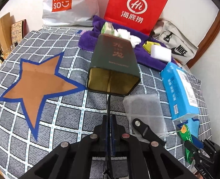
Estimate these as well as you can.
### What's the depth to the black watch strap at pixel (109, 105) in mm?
158 mm

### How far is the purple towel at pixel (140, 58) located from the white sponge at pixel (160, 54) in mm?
104 mm

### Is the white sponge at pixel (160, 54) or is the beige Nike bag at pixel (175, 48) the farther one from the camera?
the beige Nike bag

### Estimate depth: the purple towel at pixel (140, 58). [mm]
241 mm

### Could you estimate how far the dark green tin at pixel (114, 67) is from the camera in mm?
129 mm

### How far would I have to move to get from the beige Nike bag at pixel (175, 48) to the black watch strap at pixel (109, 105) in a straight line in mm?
476 mm

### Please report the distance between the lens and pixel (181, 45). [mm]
349 mm

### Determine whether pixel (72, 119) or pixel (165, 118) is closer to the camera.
pixel (72, 119)

